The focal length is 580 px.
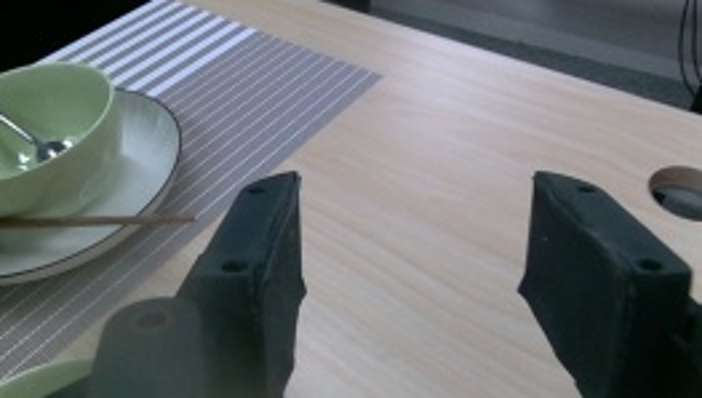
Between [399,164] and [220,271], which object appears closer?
[220,271]

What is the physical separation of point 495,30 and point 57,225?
1.593 meters

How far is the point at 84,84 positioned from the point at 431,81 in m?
0.262

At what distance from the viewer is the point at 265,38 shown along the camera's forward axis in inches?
21.59

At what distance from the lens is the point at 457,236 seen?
1.177 feet

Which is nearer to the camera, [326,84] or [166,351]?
[166,351]

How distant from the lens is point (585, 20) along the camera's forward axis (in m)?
1.706

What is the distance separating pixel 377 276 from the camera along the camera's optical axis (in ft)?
1.125

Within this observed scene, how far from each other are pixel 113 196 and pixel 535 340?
0.292 metres

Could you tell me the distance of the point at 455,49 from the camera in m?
0.504

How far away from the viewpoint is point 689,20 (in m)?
1.248

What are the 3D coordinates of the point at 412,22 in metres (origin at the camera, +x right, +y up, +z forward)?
(0.192, 0.550, 1.786)

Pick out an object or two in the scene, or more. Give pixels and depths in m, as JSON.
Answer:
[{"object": "chopstick", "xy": [6, 223], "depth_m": 0.347}]

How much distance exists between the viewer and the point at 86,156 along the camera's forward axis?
13.68 inches

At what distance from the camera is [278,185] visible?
0.099 meters

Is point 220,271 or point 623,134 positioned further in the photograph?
point 623,134

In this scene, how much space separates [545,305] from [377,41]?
0.460 meters

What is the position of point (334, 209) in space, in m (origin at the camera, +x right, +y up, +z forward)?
(-0.010, -0.007, 0.384)
